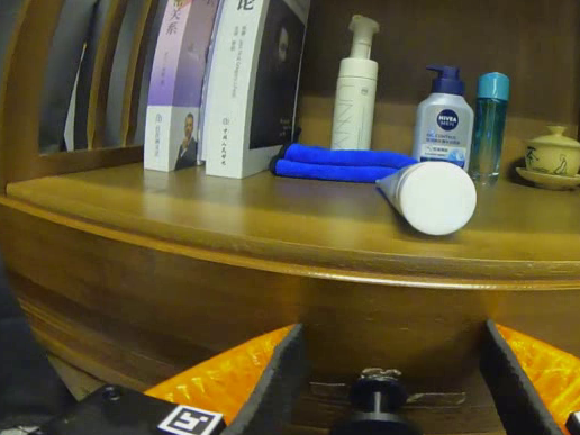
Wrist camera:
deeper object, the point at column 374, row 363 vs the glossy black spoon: no glossy black spoon visible
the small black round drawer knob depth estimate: 11 centimeters
